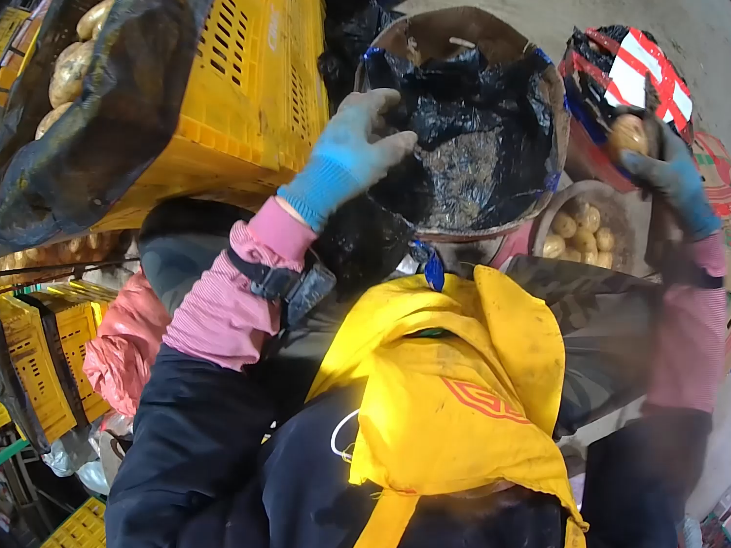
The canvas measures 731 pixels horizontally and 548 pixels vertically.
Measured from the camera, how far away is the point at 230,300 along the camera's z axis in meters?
0.25

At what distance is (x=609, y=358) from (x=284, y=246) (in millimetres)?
413

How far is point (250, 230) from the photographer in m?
0.26

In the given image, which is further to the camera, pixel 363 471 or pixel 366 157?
pixel 366 157

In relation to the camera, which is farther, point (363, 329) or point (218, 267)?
point (363, 329)

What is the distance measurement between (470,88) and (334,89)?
0.30 m

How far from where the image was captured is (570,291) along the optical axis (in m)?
0.40

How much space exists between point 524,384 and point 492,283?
156mm

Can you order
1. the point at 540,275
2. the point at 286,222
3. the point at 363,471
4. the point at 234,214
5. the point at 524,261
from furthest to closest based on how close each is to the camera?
the point at 524,261 → the point at 540,275 → the point at 234,214 → the point at 286,222 → the point at 363,471

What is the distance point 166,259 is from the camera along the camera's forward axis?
28.2 cm

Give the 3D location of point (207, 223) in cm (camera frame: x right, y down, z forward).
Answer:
(-18.3, -5.8, 31.0)

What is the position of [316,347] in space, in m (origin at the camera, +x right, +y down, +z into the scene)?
(-0.062, 0.091, 0.365)

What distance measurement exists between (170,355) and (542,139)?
0.67 meters

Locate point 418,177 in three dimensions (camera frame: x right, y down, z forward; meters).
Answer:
(0.112, -0.206, 0.613)

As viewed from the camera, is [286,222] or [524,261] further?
[524,261]

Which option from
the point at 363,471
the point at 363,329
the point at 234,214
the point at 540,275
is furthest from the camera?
the point at 540,275

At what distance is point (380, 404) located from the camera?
0.21m

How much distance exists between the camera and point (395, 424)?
0.666 ft

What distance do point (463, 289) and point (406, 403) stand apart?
13.75 inches

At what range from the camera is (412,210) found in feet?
2.06

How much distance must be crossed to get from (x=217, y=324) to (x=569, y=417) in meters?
0.44

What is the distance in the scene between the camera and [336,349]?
36.7cm

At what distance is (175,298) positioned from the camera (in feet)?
0.99
